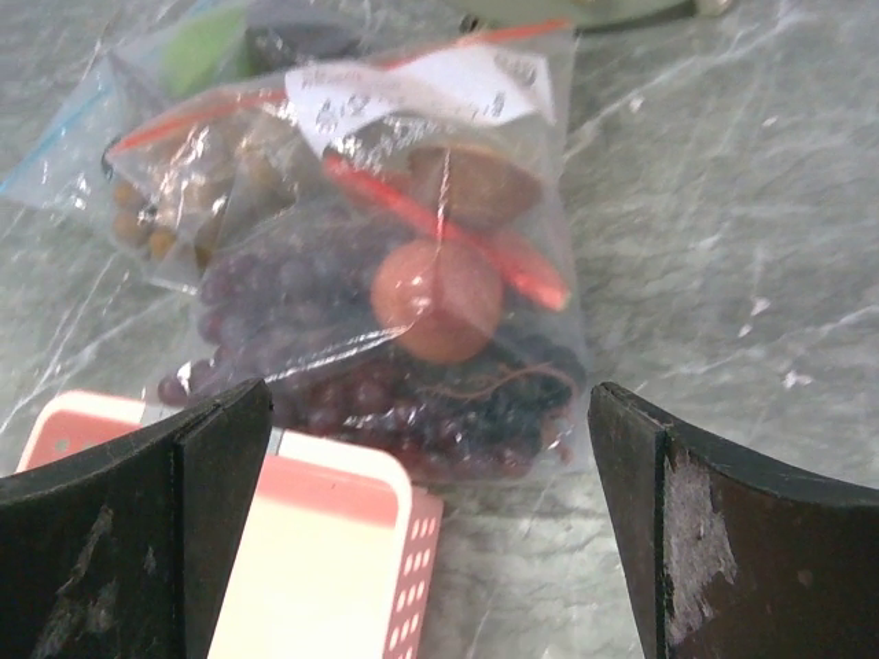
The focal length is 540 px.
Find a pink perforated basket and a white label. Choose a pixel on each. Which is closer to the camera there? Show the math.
Pink perforated basket: at (334, 563), depth ≈ 29.7 cm
White label: at (484, 85), depth ≈ 25.9 cm
Comparison: 25.9 < 29.7
Answer: white label
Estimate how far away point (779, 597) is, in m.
0.066
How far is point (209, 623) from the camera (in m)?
0.111
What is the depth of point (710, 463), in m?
0.085
